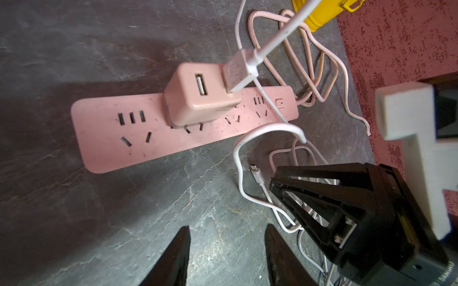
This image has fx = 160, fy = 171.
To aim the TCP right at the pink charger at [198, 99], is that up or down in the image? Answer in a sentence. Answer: That's a move up.
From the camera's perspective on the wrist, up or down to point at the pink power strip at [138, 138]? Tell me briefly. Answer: Looks like up.
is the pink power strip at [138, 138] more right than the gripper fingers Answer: No
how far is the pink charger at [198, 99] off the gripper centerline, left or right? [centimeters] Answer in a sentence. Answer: It comes to 1.6 cm to the left.
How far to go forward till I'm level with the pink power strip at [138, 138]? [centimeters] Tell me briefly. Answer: Roughly 3.7 cm ahead of the tips.
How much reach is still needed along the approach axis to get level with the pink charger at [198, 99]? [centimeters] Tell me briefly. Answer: Still 2.7 cm.
